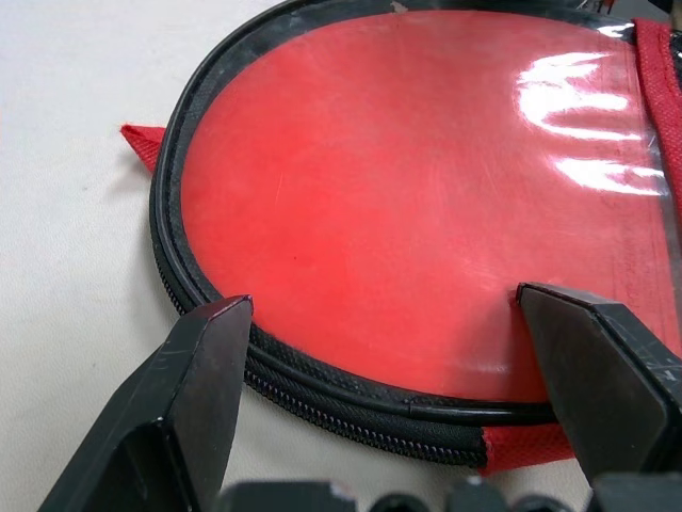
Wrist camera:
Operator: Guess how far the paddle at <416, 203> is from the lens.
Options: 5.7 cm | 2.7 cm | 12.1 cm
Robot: 12.1 cm
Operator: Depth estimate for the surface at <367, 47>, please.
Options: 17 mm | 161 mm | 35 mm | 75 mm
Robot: 161 mm
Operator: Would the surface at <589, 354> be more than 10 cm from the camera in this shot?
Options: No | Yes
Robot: No
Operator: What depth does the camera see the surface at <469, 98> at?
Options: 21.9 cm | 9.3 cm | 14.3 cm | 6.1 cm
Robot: 14.3 cm
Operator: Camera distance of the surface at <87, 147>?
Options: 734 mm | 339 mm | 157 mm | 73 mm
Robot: 157 mm
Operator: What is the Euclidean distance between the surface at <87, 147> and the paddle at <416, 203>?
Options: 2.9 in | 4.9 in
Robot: 4.9 in
